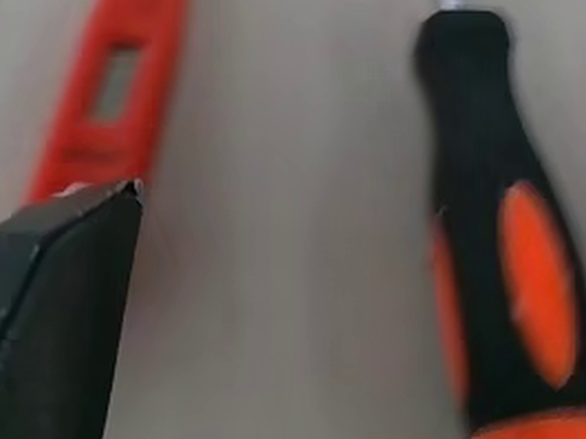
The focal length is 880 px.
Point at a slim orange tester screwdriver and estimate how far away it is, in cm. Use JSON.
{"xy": [126, 31], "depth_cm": 16.9}
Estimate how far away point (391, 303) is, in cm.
15.5
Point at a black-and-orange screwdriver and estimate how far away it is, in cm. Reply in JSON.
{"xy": [507, 232], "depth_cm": 14.3}
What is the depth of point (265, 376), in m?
0.14
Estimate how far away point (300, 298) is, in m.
0.15
